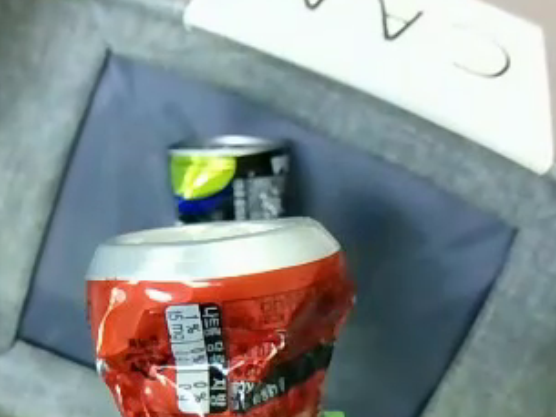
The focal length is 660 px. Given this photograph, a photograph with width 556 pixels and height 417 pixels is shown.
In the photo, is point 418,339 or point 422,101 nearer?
point 422,101

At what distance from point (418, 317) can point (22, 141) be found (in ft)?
0.68

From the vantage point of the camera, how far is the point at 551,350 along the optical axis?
0.931 ft

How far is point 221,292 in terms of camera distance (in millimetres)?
107

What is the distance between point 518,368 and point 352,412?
0.292 feet

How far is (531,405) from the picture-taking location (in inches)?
10.95

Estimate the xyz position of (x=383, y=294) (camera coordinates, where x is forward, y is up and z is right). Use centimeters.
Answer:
(31.7, -4.0, 5.1)

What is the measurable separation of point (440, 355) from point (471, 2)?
16.9 cm

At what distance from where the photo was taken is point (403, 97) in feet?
0.67

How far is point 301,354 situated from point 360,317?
211mm

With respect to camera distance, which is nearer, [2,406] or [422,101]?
[422,101]

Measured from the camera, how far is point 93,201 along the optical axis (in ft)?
1.03

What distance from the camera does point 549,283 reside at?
0.29 m

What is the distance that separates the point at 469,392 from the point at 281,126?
15.7 cm

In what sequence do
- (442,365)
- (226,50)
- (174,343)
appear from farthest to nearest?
(442,365), (226,50), (174,343)

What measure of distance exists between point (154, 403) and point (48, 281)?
0.760ft

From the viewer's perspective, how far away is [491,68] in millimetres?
229

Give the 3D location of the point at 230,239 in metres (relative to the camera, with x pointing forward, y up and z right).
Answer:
(0.111, -0.005, -0.008)

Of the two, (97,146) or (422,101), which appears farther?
(97,146)

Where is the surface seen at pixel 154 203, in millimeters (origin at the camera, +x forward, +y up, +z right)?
(314, 3, -59)

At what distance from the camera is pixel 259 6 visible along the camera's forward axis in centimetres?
21.6

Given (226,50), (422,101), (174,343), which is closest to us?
(174,343)

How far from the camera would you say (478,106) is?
210 millimetres
